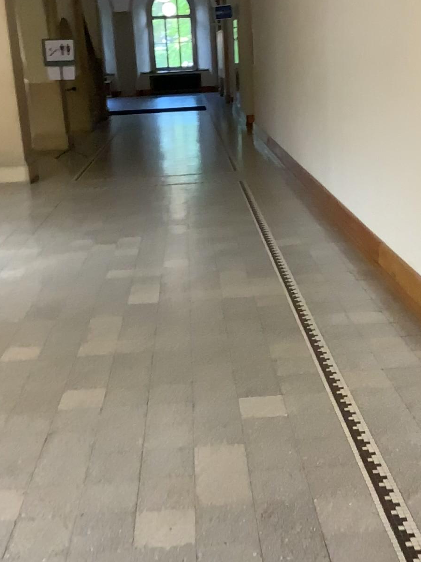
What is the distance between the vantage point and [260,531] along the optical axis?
2413mm

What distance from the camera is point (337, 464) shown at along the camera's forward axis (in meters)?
2.77

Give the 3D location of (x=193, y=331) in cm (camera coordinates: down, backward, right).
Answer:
(28, -417, -9)

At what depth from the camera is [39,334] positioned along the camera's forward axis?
4.21 m

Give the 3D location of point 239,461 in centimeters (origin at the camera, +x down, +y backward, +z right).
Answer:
(67, -283, 11)

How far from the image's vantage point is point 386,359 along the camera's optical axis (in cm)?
366

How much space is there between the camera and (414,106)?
4091 mm

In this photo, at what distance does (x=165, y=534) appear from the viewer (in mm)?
2419

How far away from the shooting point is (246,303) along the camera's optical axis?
456cm

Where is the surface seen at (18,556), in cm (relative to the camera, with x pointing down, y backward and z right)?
(85, -236, -59)

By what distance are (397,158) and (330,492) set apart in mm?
2514

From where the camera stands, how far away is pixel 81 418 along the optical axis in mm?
3225

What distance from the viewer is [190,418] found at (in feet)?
10.4
